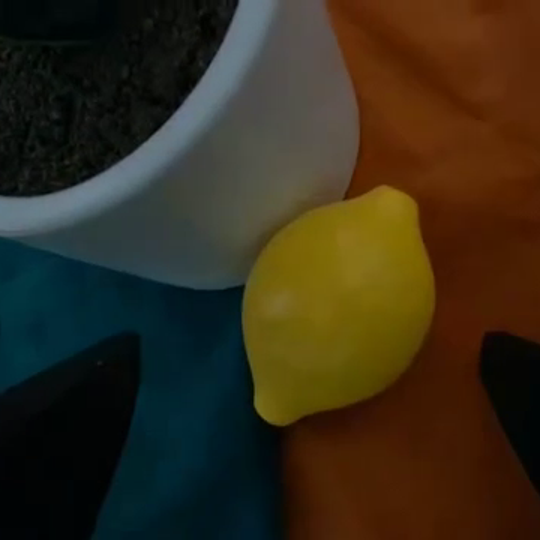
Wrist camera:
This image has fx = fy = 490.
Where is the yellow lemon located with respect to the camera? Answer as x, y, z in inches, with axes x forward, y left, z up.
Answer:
4.1, -0.6, -0.3
